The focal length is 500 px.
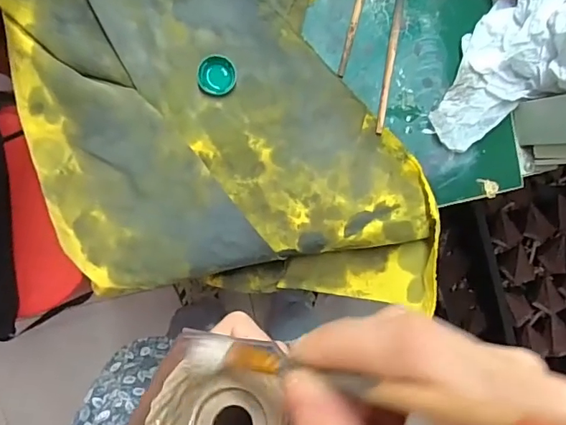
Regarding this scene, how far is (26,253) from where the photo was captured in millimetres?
679

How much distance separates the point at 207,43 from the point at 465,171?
0.260 metres

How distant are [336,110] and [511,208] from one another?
59.5 cm

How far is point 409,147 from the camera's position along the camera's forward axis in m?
0.454

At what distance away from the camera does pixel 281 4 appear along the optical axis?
0.417 metres

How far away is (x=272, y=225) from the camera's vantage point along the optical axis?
0.448 m

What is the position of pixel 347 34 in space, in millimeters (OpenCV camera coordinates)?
(57, -157, 433)

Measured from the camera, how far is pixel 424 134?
45.2 centimetres

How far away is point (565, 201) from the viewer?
2.939ft

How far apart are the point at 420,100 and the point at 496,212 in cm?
52.3

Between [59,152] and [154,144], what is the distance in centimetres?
8.3

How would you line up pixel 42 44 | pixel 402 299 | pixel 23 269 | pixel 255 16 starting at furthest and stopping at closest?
pixel 23 269, pixel 402 299, pixel 255 16, pixel 42 44

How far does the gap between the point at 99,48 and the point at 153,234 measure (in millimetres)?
155

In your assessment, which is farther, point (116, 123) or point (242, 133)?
point (242, 133)

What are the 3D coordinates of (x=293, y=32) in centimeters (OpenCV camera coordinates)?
(0.9, -15.3, 41.7)

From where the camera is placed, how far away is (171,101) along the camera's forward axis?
0.417 metres

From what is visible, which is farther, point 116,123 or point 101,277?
point 101,277

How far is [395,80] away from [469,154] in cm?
9.9

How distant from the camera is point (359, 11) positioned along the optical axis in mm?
430

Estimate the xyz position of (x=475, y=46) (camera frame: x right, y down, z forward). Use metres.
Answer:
(0.168, -0.145, 0.424)

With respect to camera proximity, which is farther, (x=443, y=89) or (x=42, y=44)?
(x=443, y=89)

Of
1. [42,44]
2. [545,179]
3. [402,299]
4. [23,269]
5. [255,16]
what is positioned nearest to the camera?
[42,44]

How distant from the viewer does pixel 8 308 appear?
2.150 feet
